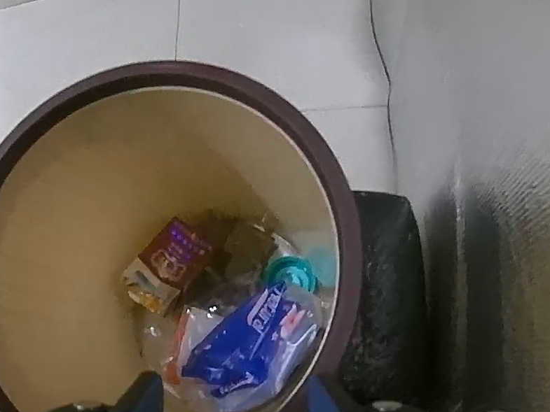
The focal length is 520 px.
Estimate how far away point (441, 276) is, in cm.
44.1
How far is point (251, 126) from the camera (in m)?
0.314
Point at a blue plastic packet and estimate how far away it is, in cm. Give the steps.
Location: (239, 368)
Opposite edges: (196, 409), (313, 296)
Apparent size = √((313 - 196)² + (409 - 296)²) = 163 px
Real size ≈ 13.6 cm
Distance = focal length · real size / apparent size = 520 · 13.6 / 163 = 43.4 cm
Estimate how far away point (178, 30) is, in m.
0.898
